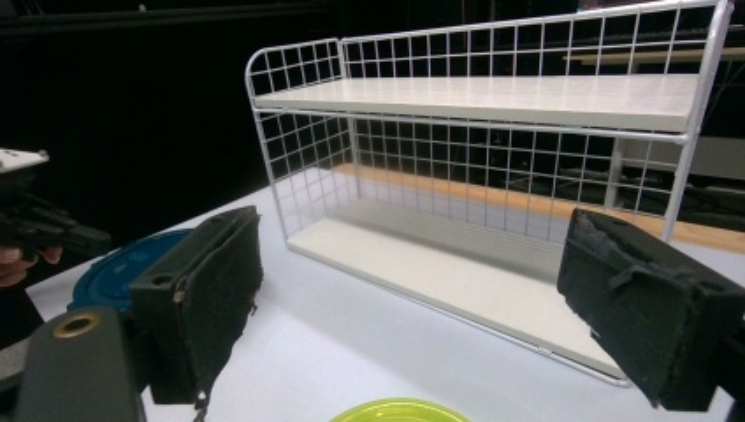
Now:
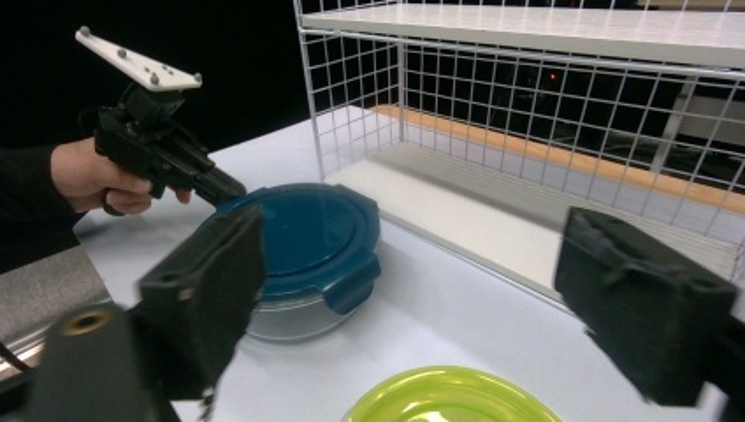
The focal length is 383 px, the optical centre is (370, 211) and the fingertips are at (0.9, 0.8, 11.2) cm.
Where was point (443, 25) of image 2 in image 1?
[385, 101]
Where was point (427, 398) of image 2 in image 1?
out of view
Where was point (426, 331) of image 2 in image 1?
[384, 371]
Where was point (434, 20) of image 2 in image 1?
[376, 96]
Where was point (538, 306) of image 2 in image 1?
[498, 343]
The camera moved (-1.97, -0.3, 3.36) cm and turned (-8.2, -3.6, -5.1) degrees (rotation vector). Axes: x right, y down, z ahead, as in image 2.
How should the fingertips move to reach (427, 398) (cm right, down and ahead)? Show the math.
In image 1: out of view, so can't triangulate
Depth by eye ≈ 18.7 cm
Right of the camera = (x - centre x) × depth / focal length = (427 - 370) × 18.7 / 383 = 2.8 cm
Down from the camera = (y - centre y) × depth / focal length = (398 - 211) × 18.7 / 383 = 9.1 cm
Offset = (right, down, depth) - fingertips = (2.8, 9.1, 18.7) - (0.9, 0.8, 11.2) = (1.9, 8.3, 7.5) cm
Between the fingers? no
